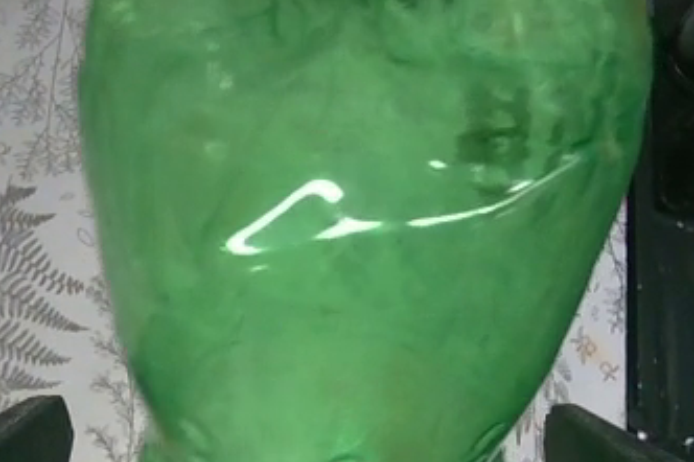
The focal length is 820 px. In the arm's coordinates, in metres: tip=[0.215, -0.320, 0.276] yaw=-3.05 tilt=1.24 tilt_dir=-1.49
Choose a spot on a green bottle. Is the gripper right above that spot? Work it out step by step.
Green bottle: pixel (366, 61)
Going straight down, the gripper lands at: (304, 420)
Gap right in the picture ≈ 0.003 m
Gap up in the picture ≈ 0.013 m
Picture right, in the arm's axes = (cos(yaw), sin(yaw)) = (cos(-3.05), sin(-3.05)) = (-0.996, -0.091)
Picture up, in the arm's axes = (-sin(yaw), cos(yaw)) = (0.091, -0.996)
Move = gap right × picture right + gap up × picture up = 0.003 × (-0.996, -0.091) + 0.013 × (0.091, -0.996) = (-0.002, -0.013) m
New position = tip + move = (0.215, -0.320) + (-0.002, -0.013) = (0.213, -0.333) m
Length of the move = √((-0.002)² + (-0.013)²) = 0.013 m
Lined up (within 0.02 m)? 0.013 < 0.02, so yes
